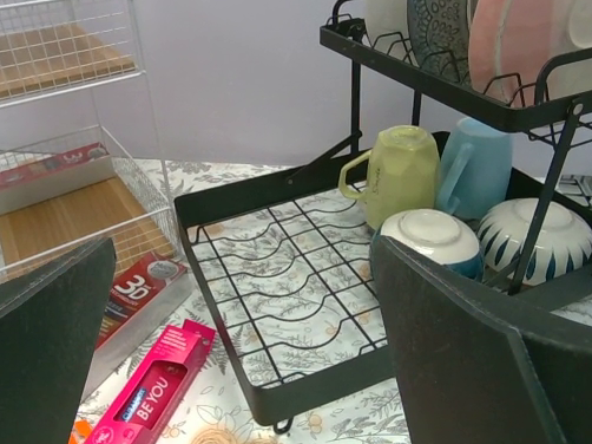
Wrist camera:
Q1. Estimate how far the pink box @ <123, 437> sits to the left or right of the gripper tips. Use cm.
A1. Left by 9.3 cm.

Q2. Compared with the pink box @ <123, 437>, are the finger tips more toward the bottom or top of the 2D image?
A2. Top.

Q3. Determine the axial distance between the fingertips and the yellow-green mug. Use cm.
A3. Roughly 26.5 cm.

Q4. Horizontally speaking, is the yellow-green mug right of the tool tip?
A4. Yes.

